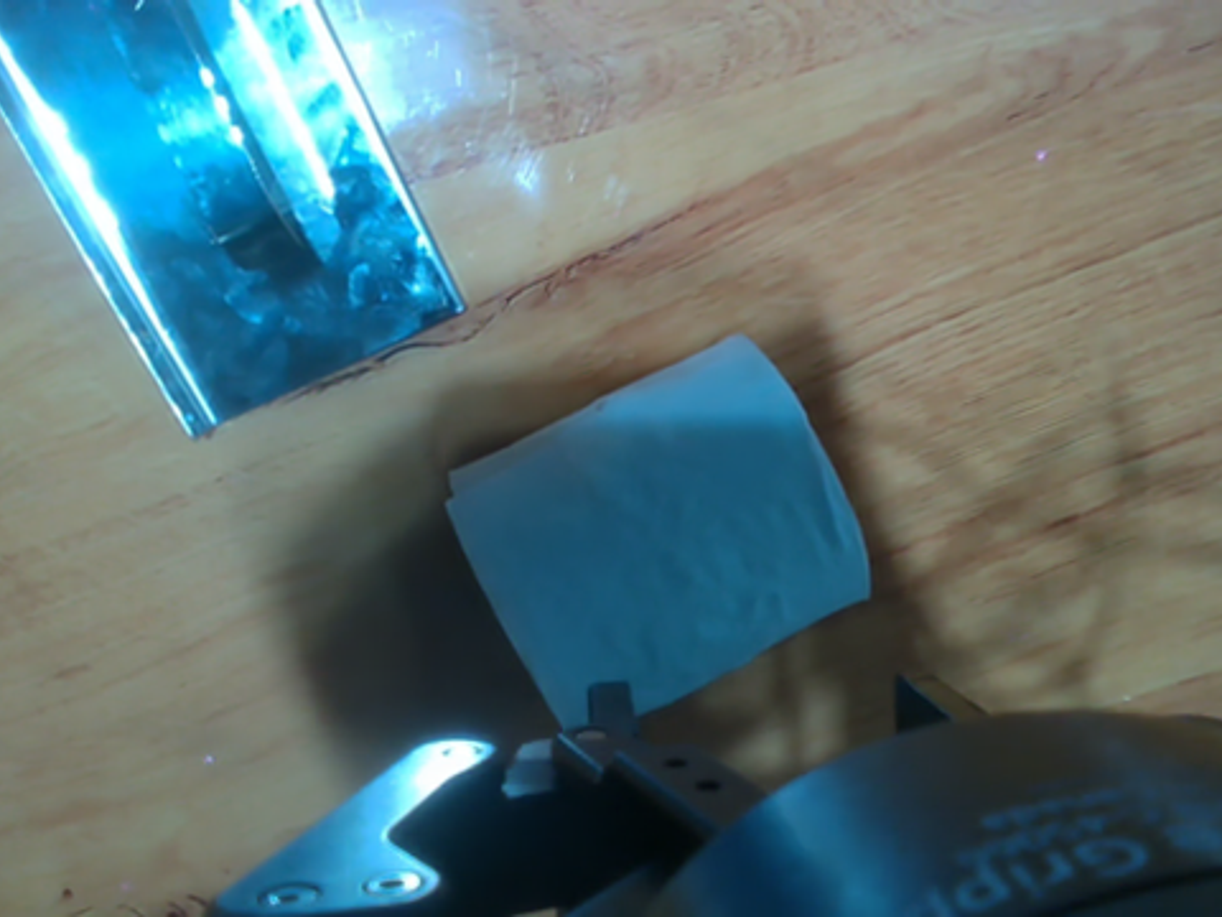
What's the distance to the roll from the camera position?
About 0.336 m

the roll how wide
About 0.107 m

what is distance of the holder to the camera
About 0.375 m

